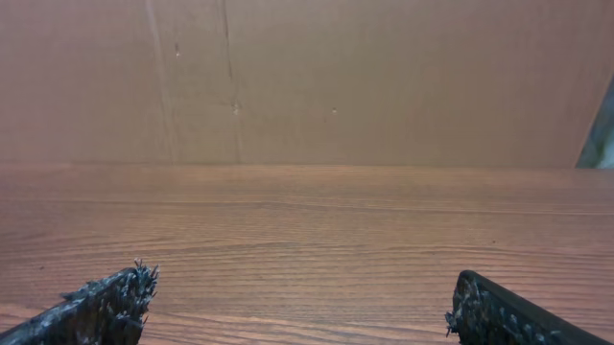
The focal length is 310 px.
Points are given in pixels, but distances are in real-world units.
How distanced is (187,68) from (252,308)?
459 millimetres

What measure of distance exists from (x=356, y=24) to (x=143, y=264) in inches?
19.15

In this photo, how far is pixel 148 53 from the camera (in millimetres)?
578

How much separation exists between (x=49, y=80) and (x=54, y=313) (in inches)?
29.38

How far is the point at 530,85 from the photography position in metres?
0.54

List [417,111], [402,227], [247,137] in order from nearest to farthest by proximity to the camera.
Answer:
[402,227], [417,111], [247,137]

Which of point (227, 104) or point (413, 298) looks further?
point (227, 104)

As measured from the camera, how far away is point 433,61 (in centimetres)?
54.2

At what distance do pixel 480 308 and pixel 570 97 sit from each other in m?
0.65

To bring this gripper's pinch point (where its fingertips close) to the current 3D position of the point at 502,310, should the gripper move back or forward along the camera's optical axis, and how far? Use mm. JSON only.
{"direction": "back", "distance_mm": 22}

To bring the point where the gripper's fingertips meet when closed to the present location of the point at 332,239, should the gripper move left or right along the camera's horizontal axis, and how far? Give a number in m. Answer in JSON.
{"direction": "right", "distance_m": 0.037}

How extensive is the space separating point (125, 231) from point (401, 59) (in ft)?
1.71

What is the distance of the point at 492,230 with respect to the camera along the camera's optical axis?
41.8 cm

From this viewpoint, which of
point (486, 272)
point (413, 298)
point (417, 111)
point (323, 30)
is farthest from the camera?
point (417, 111)

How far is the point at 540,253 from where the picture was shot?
373mm

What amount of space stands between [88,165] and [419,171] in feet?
2.27

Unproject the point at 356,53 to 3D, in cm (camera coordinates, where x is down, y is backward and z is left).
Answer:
(-20.8, -54.8, -9.2)

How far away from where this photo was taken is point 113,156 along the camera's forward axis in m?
0.67

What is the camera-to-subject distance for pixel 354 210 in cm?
47.5

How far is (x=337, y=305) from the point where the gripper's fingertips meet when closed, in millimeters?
243

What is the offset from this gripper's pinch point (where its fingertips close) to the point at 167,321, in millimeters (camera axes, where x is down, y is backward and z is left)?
(112, -207, 134)

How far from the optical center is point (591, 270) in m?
0.35

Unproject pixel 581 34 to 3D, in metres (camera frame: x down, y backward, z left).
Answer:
(-0.222, -0.505, -0.453)

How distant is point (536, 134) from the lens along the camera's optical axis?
0.58 metres

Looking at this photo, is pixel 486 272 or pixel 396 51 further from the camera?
pixel 396 51

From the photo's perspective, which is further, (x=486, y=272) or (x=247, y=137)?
(x=247, y=137)

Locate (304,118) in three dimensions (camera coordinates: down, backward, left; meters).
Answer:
(-0.101, -0.603, 0.000)
